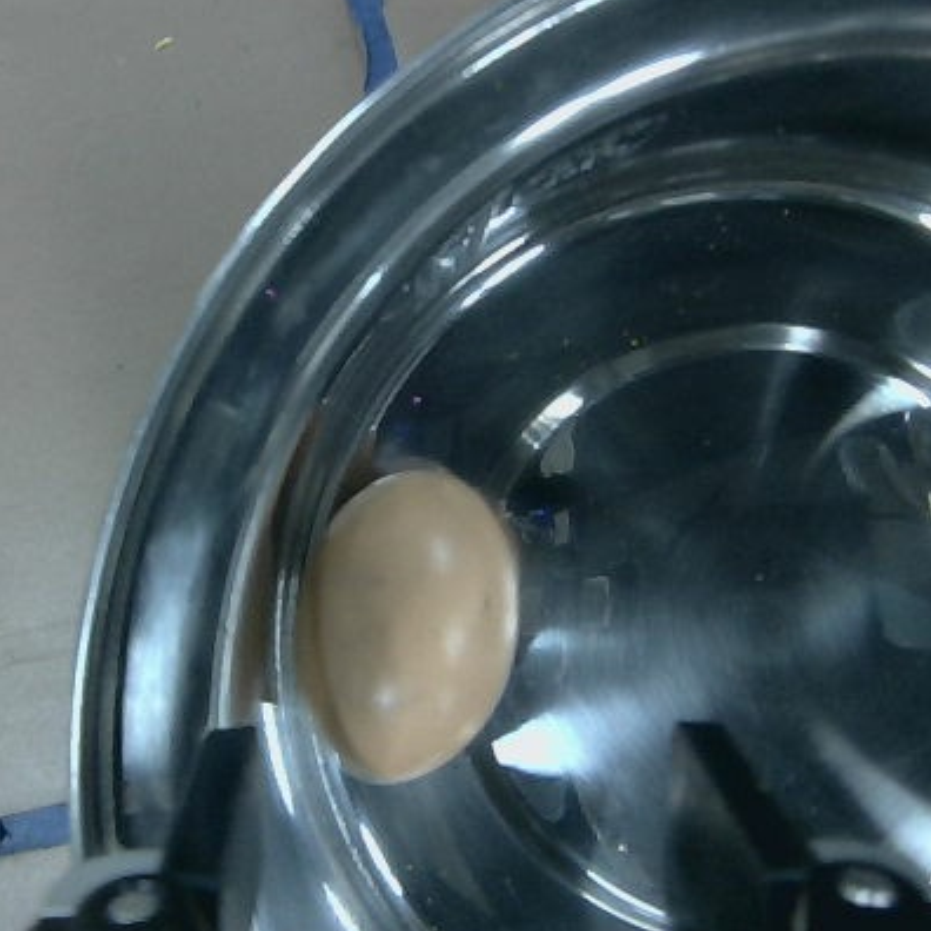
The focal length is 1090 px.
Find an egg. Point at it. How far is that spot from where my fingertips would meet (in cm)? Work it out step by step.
Where the fingertips would meet: pixel (461, 786), depth: about 16.0 cm
Egg: pixel (405, 633), depth: about 21.5 cm
Ahead = object depth - fingertip depth = 21.5 - 16.0 = 5.5 cm
Right of the fingertips: about -0.7 cm
Down from the fingertips: about -1.0 cm
Distance = sqrt(ahead^2 + right^2 + down^2) = sqrt(5.5^2 + (-0.7)^2 + (-1.0)^2) = 5.6 cm
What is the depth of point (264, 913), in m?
0.20
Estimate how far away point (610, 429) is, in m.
0.26
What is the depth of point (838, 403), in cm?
25.7
